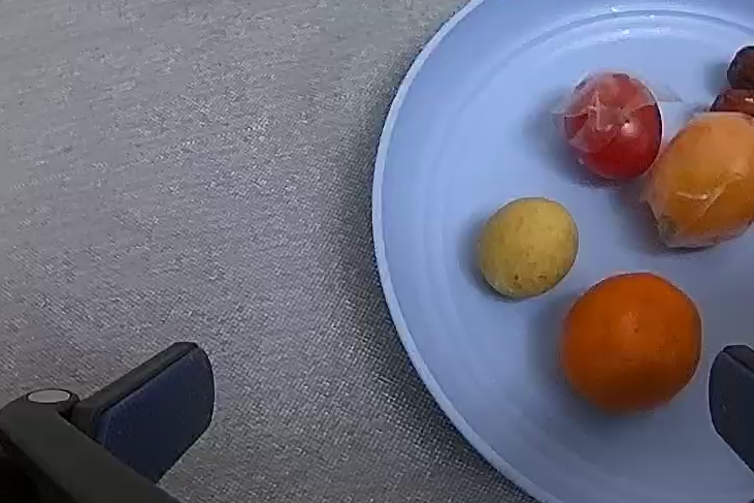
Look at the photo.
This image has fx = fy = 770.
(1) If you kept only the pixel columns with index below width / 2, would the orange fruit at (629,349) still be visible? Format: JSON
Solution: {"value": "no"}
(2) A puck slides from the yellow-green fruit at (526,247) horizontally toward the left border of the image. Will it go over the image's central vertical line? Format: JSON
Solution: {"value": "yes"}
